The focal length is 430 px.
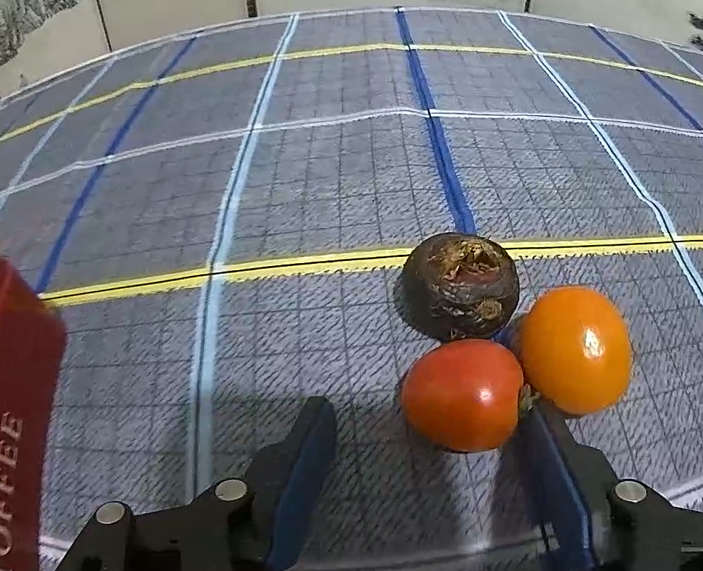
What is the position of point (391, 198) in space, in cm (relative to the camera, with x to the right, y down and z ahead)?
(1.7, -3.9, 18.7)

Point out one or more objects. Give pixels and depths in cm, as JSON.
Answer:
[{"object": "red tomato", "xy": [463, 394], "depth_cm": 10.3}, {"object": "orange fruit", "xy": [574, 348], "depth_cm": 10.4}, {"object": "dark wrinkled fruit", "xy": [461, 285], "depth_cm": 12.7}]

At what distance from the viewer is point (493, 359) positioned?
0.352ft

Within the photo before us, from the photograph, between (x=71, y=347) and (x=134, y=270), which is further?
(x=134, y=270)

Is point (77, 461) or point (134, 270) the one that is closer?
point (77, 461)

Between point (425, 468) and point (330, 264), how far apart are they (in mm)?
85

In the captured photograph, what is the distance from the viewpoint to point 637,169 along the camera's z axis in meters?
0.193

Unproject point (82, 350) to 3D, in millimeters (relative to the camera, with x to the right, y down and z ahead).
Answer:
(-114, 26, 153)

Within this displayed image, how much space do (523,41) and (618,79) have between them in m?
0.091

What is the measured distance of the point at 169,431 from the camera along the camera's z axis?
0.428ft

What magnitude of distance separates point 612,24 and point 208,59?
0.708 metres

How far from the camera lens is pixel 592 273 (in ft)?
0.503

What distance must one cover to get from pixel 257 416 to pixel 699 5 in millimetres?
914

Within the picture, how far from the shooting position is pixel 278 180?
202mm

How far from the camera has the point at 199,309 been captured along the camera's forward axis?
0.160 meters

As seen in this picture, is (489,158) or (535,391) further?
(489,158)

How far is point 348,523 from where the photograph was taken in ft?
0.359

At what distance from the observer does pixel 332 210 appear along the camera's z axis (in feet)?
0.609
